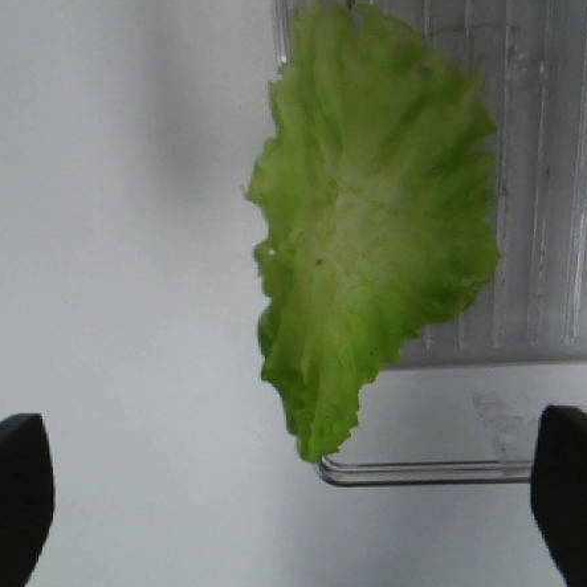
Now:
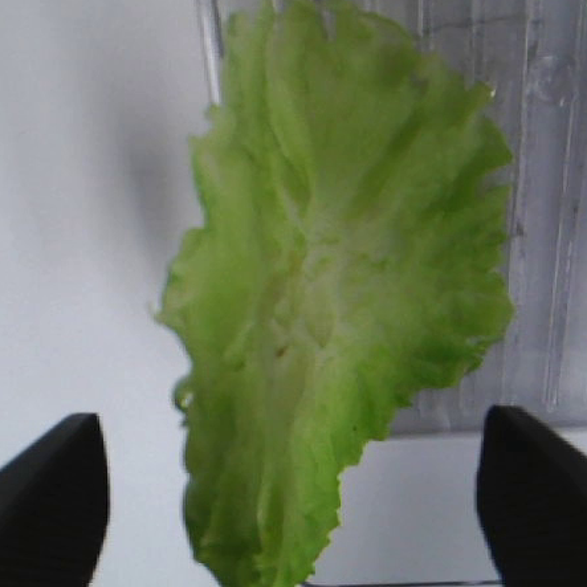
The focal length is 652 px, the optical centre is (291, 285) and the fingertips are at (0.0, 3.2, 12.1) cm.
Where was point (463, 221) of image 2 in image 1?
[459, 181]
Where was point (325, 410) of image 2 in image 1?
[349, 327]
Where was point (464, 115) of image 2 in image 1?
[459, 97]
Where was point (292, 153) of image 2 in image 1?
[330, 114]
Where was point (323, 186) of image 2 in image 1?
[351, 145]
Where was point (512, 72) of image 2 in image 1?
[496, 65]
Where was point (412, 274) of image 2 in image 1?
[419, 224]
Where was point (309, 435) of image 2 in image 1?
[337, 342]
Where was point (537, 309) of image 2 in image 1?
[520, 257]
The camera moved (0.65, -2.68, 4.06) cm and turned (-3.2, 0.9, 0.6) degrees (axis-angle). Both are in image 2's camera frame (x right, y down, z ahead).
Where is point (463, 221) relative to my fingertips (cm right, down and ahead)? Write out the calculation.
Same point in image 1: (459, 181)
Lens distortion: small
Without the rotation = (459, 181) rotated by (3.2, -0.9, -0.6) degrees = (449, 142)
Shift in y = 142 - 221 = -79 px
Pixels from centre = 142 - 285 = -143 px
Depth = (focal length × move down - pixels from centre × move ahead) / shift = (652 × (-2.68) - (-143) × 4.06) / (-79) = (-1747.36 - (-580.58)) / (-79) = -1166.78 / (-79) = 14.8 cm
Right of the camera = (x - centre x) × depth / focal length = (463 - 291) × 14.8 / 652 = 3.9 cm
Down from the camera = (y - centre y) × depth / focal length = (221 - 285) × 14.8 / 652 = -1.5 cm
From the fingertips = (right, down, depth) - fingertips = (3.9, -1.5, 14.8) - (0.0, 3.2, 12.1) = (3.9, -4.7, 2.7) cm
Is that point where the fingertips would close? no
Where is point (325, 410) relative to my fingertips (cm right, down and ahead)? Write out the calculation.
Same point in image 1: (349, 327)
Lens distortion: small
Without the rotation = (349, 327) rotated by (3.2, -0.9, -0.6) degrees = (339, 290)
Shift in y = 290 - 410 = -120 px
Pixels from centre = 290 - 285 = 5 px
Depth = (focal length × move down - pixels from centre × move ahead) / shift = (652 × (-2.68) - 5 × 4.06) / (-120) = (-1747.36 - 20.3) / (-120) = -1767.66 / (-120) = 14.7 cm
Right of the camera = (x - centre x) × depth / focal length = (325 - 291) × 14.7 / 652 = 0.8 cm
Down from the camera = (y - centre y) × depth / focal length = (410 - 285) × 14.7 / 652 = 2.8 cm
From the fingertips = (right, down, depth) - fingertips = (0.8, 2.8, 14.7) - (0.0, 3.2, 12.1) = (0.8, -0.4, 2.6) cm
Is that point where the fingertips would close? no
